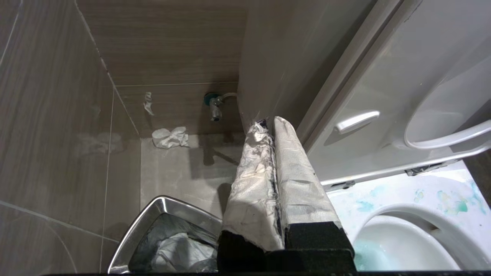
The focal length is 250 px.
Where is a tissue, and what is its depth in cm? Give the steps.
Pixel: (167, 139)
Endpoints: (152, 139), (187, 136)
Apparent size = sqrt((187 - 152)**2 + (139 - 136)**2) = 35 px
Physical size ~ 11.2 cm
Depth = focal length * physical size / apparent size = 250 * 11.2 / 35 = 80.0 cm
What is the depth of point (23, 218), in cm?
27.4
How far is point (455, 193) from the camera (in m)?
0.448
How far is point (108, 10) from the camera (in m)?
0.438
